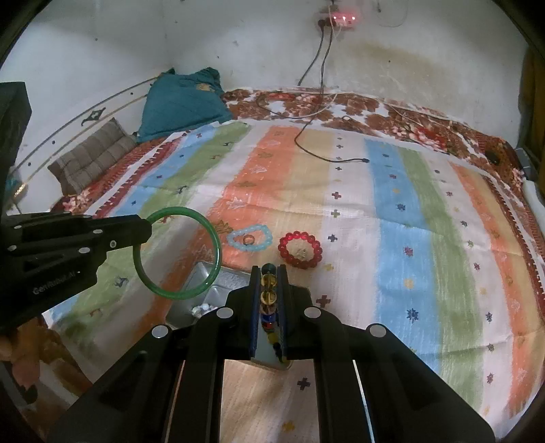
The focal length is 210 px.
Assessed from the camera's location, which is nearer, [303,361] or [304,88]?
[303,361]

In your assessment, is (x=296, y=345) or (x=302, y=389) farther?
(x=302, y=389)

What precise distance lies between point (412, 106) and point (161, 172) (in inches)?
42.16

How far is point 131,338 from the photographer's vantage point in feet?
0.694

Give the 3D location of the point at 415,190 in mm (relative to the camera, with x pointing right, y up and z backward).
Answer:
(347, 79, -415)

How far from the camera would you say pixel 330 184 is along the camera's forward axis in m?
0.439

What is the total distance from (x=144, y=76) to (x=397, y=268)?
1.345 metres

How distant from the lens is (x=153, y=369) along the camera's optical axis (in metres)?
0.046

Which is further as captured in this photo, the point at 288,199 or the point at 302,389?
the point at 288,199

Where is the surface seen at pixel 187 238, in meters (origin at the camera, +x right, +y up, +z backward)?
(-0.148, -0.027, -0.347)

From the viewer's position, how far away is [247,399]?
17.3cm

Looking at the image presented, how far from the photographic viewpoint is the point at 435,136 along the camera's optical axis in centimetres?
61.0

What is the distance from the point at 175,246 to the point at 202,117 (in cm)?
61.8

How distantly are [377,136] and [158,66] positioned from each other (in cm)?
121.1

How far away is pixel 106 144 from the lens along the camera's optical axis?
60.7cm

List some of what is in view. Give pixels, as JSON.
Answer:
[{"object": "box", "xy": [218, 281]}, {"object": "light blue bead bracelet", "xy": [232, 238]}, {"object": "red bead bracelet", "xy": [283, 250]}, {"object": "multi-coloured bead bracelet", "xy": [267, 295]}]

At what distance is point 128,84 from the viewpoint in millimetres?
707

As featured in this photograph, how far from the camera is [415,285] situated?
26.2cm
